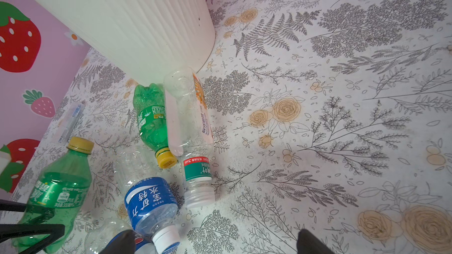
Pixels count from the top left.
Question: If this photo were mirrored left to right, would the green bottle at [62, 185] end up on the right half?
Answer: yes

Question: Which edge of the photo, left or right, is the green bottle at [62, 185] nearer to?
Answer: left

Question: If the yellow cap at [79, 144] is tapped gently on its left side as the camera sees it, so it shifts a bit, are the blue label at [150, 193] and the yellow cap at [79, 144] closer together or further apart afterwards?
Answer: closer together

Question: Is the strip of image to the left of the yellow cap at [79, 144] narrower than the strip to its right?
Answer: yes

